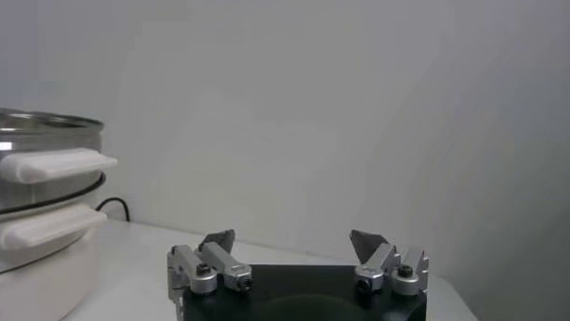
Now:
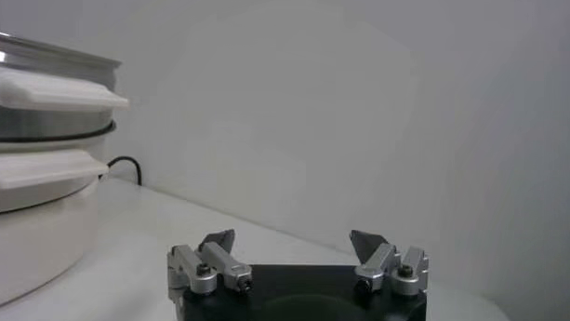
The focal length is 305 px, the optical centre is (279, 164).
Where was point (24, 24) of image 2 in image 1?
[3, 88]
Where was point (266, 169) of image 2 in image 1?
[242, 193]
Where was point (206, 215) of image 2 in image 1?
[194, 241]
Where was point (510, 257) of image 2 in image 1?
[456, 239]
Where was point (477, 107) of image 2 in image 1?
[409, 119]
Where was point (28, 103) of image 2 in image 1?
[44, 179]
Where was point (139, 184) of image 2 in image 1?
[128, 221]
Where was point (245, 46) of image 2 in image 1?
[209, 88]
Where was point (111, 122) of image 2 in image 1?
[101, 174]
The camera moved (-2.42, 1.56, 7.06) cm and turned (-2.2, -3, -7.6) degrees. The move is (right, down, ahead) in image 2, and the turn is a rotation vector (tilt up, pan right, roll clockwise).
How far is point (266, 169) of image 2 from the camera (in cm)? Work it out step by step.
In image 1: (242, 193)
Lens distortion: small
With the camera's turn undone = (242, 193) rotated by (2.2, 3, 7.6) degrees = (255, 177)
Parallax in x = 255 − 266 = -11 px
Pixels from centre = 255 − 279 = -24 px
Depth = (focal length × move right − pixels from centre × move ahead) ÷ parallax = (305 × (-2.42) − (-24) × 7.06) ÷ (-11) = (-738.1 − (-169.44)) ÷ (-11) = -568.66 ÷ (-11) = 51.7 cm
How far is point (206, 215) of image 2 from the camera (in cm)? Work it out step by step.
In image 1: (194, 241)
Lens distortion: small
With the camera's turn undone = (194, 241) rotated by (2.2, 3, 7.6) degrees = (203, 217)
Parallax in x = 203 − 206 = -3 px, too small to triangulate
Estimated depth ≈ 53.0 cm
